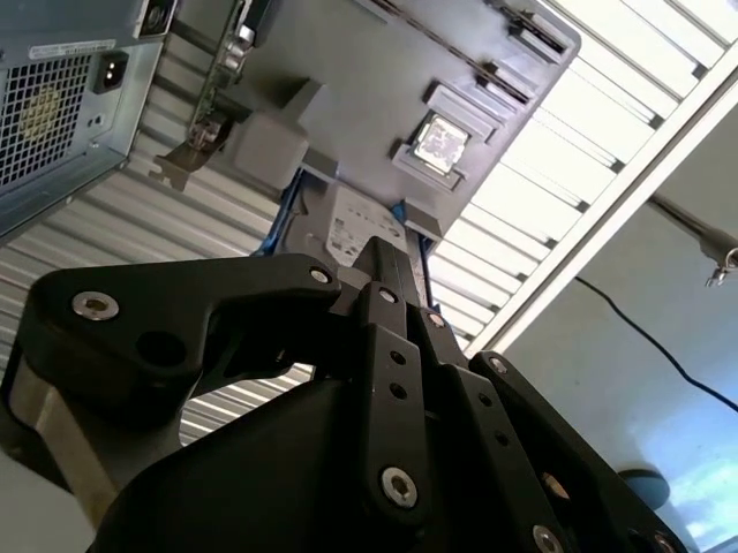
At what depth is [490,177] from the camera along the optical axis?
364 millimetres

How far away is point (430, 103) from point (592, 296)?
1.238 meters

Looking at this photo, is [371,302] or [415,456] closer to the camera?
[415,456]

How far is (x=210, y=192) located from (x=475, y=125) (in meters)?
0.216

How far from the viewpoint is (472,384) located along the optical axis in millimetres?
96

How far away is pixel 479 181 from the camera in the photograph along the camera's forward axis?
1.176 feet

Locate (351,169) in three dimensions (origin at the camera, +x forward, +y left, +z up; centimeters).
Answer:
(35.3, 1.3, 8.2)

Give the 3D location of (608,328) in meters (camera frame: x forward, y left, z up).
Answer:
(1.437, -0.761, -0.169)

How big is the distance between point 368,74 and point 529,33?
0.352 feet

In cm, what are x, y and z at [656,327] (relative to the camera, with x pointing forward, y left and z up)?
(142.6, -91.0, -16.4)

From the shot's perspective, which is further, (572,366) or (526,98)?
(572,366)

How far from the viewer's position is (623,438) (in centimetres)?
171.8

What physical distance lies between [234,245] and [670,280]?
4.500ft

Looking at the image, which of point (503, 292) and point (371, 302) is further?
point (503, 292)

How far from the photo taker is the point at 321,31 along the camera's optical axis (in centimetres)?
30.3

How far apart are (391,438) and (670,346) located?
67.65 inches

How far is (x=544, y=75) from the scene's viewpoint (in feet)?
1.037

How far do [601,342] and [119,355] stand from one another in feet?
5.328

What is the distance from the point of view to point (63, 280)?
2.71 inches

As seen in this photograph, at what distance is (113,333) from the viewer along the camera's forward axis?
0.210ft

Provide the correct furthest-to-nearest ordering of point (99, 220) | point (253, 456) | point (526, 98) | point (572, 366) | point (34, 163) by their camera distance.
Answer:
point (572, 366) > point (99, 220) > point (526, 98) > point (34, 163) > point (253, 456)

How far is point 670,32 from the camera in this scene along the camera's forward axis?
0.310 m

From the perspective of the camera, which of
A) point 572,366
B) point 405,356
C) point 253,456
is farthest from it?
point 572,366
